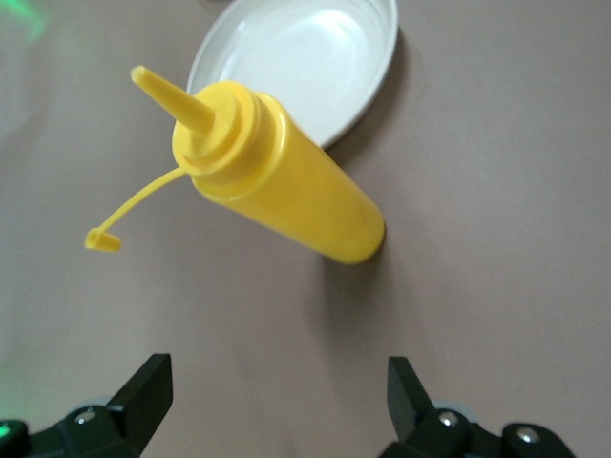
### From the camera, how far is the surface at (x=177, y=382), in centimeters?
roughly 30.5 centimeters

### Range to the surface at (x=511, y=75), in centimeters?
roughly 23.5 centimeters

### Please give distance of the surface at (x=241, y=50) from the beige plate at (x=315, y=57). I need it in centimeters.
roughly 8.6 centimeters

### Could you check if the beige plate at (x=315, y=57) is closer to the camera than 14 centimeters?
no

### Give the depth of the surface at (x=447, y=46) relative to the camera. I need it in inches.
roughly 10.2 inches

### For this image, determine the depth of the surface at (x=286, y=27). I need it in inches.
roughly 13.0 inches

